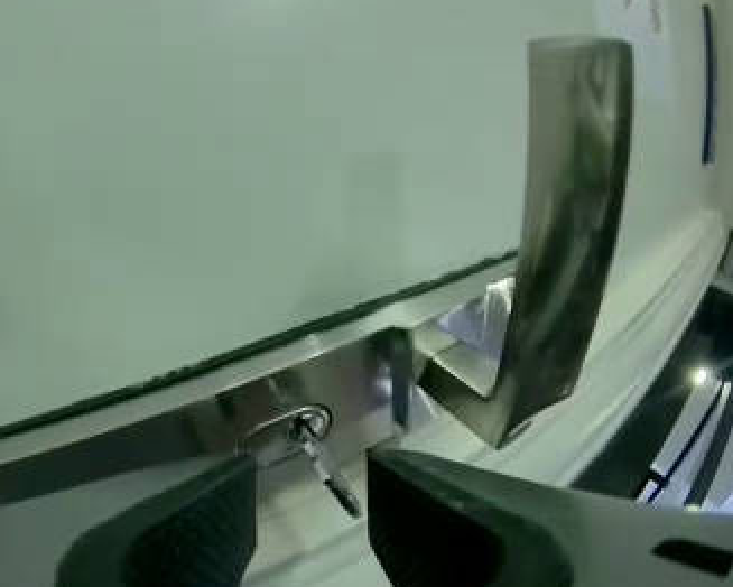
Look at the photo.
### Estimate depth: the lock at (288, 431). Use cm.
~11.5 cm

### How far is pixel (50, 218) from where the picture was taken? Use cm.
~6.3 cm

### Distance of pixel (283, 545) from the lens? Use cm.
~12.2 cm

### What's the camera's distance to pixel (332, 180)? Use cm.
~10.4 cm

